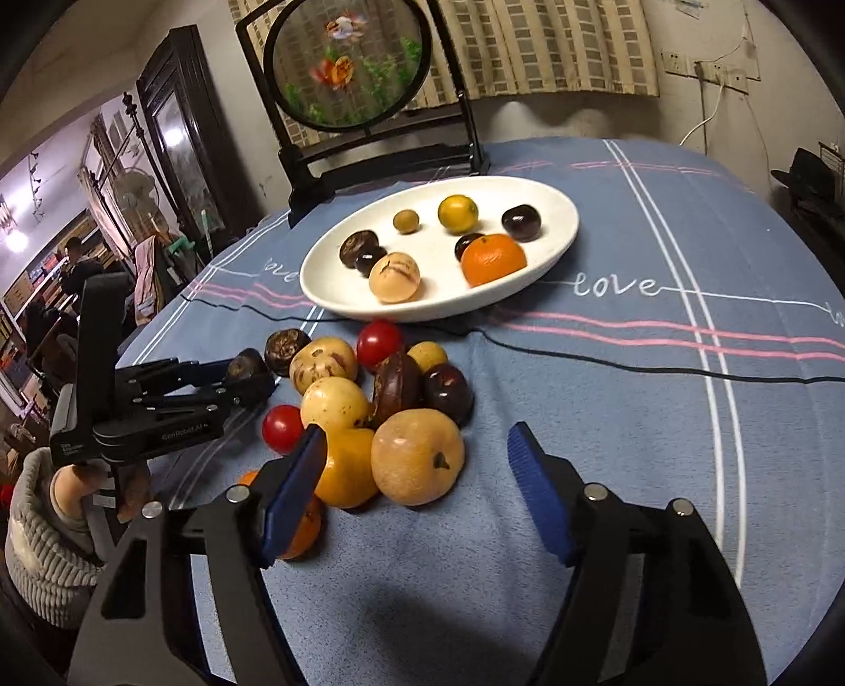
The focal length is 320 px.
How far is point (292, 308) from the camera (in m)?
0.302
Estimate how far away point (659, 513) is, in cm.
5.7
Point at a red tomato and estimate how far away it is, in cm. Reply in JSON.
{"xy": [283, 429], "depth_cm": 16.5}
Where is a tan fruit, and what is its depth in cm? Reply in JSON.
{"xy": [418, 448], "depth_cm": 12.2}
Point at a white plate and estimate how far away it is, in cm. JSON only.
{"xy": [338, 289], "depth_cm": 28.5}
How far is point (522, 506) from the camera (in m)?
0.121
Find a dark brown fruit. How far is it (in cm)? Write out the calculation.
Pixel: (359, 241)
Endpoints: (341, 262), (372, 232)
Apparent span = sqrt((372 - 341)**2 + (262 - 232)**2) = 43 px
True span ~ 4.2 cm
Distance from the camera = focal length * true span / apparent span = 320 * 4.2 / 43 = 31.3 cm
